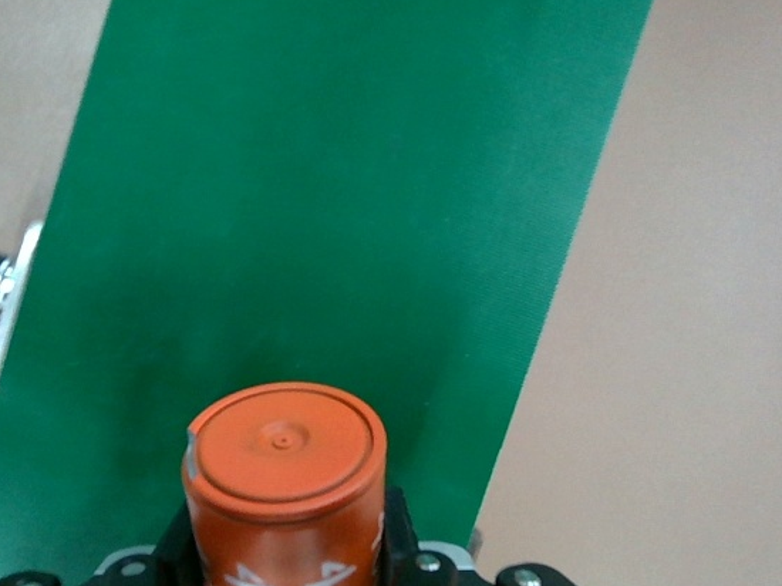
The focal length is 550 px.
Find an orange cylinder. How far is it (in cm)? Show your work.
Location: (285, 458)
Opposite edges: (191, 513), (383, 513)
Apparent span = 383 - 191 = 192 px
Real span ≈ 4.0 cm
Distance from the camera = focal length * real span / apparent span = 550 * 4.0 / 192 = 11.5 cm
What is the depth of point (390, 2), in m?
0.15
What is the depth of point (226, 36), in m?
0.14
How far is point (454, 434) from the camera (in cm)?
17.2
